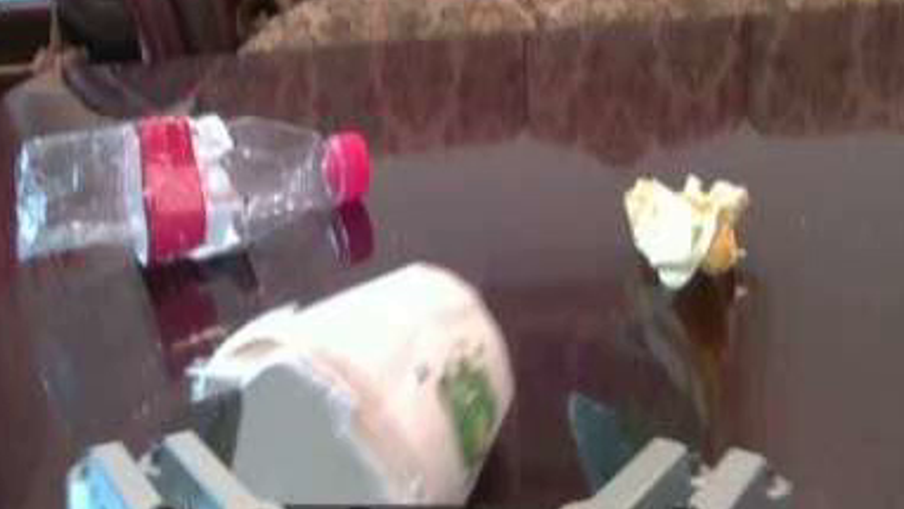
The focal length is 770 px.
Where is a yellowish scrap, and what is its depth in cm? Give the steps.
Position in the image: (682, 223)
Endpoints: (629, 235), (738, 230)
Span in the image = √((738 − 629)² + (235 − 230)²) = 109 px
Actual span ≈ 4.6 cm
Depth = focal length × actual span / span in the image = 770 × 4.6 / 109 = 32.5 cm
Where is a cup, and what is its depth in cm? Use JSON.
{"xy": [365, 377], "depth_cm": 19.2}
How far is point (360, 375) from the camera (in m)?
0.192
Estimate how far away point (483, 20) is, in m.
1.215
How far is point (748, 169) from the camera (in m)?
0.446
